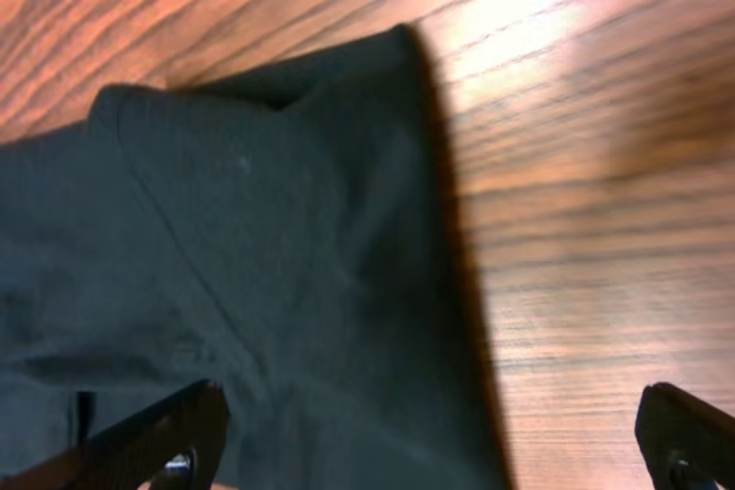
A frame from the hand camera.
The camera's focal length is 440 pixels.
tool tip to the black fabric at (225, 253): 12 centimetres
